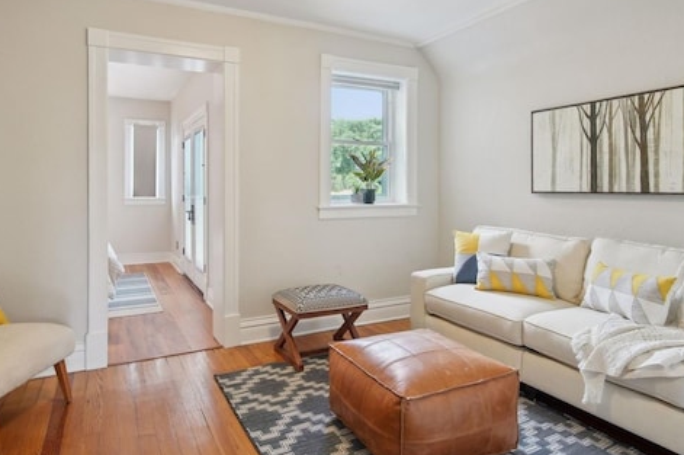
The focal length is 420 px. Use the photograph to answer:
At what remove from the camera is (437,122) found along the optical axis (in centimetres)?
430

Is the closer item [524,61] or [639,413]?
[639,413]

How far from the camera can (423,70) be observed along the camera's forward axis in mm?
4171

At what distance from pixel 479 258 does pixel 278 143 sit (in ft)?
5.89

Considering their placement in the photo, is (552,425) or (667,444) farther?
(552,425)

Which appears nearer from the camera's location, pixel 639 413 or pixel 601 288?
pixel 639 413

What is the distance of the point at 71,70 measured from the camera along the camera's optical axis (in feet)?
8.67

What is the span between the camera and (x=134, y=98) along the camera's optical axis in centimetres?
639

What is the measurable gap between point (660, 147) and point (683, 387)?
1.47 metres

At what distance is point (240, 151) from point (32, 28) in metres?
1.58

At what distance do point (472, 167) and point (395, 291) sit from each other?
137cm

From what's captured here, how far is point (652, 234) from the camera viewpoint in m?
2.83

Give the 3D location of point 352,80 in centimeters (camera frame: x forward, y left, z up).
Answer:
(392, -9, 139)

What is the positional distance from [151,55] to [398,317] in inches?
122

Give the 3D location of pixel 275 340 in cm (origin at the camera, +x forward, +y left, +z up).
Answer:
(346, 55, -91)

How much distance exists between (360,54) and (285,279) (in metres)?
2.12

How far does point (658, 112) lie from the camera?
2.70 metres

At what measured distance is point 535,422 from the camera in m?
2.41

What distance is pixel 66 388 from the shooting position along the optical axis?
2.34 meters

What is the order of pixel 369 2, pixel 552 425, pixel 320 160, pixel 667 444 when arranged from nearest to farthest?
pixel 667 444 → pixel 552 425 → pixel 369 2 → pixel 320 160

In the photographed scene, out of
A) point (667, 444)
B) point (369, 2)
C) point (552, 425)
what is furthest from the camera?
point (369, 2)

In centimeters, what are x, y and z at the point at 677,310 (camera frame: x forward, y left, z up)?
(237, -172, -42)

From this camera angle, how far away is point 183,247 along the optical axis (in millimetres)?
5983
